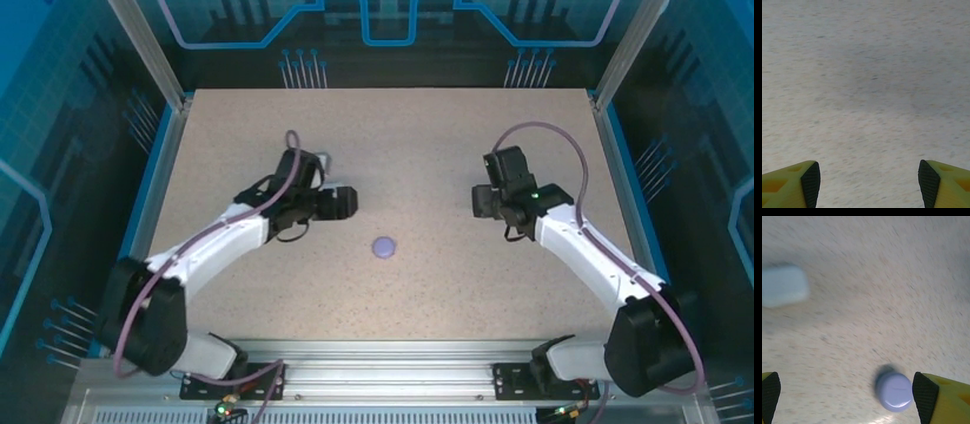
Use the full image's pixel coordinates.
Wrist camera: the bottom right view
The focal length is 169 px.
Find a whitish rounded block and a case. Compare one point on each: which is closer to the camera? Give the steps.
Whitish rounded block: pixel (781, 285), depth: about 18.9 cm
Case: pixel (893, 390), depth: about 21.7 cm
Compare the depths: 18.9 < 21.7
Closer: whitish rounded block
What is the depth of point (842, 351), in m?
0.219
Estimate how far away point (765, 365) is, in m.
0.188
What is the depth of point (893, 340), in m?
0.247
